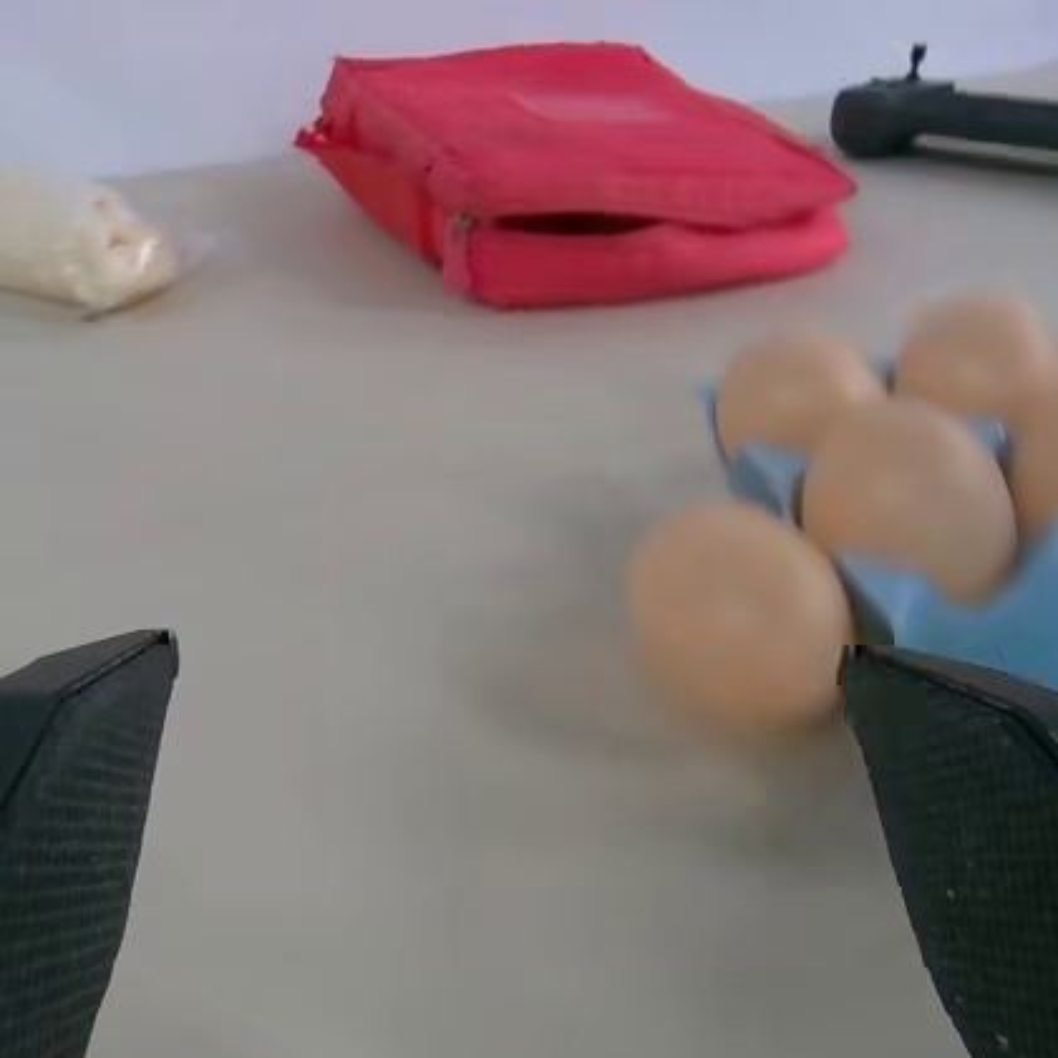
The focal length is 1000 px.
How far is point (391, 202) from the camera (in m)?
0.437
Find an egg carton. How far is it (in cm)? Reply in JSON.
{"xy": [1049, 608], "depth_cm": 17.6}
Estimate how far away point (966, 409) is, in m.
0.231
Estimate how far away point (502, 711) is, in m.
0.197
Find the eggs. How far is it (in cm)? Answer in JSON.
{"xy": [739, 613], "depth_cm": 17.3}
